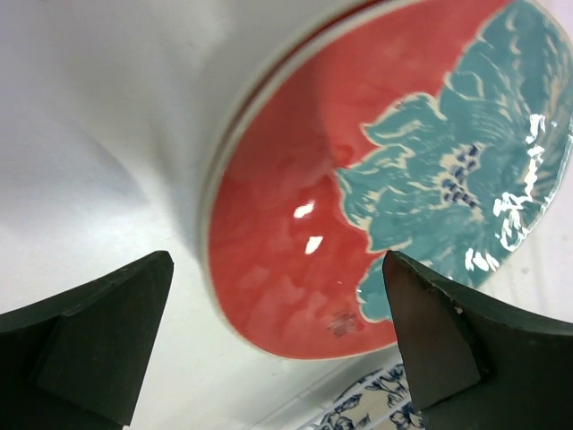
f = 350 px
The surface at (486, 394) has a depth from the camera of 0.072 m.
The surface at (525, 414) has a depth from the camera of 0.064 m.
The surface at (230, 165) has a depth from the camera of 0.136 m.
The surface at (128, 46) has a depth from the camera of 0.133 m.
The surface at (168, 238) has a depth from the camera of 0.187 m.
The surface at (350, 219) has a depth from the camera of 0.187 m.
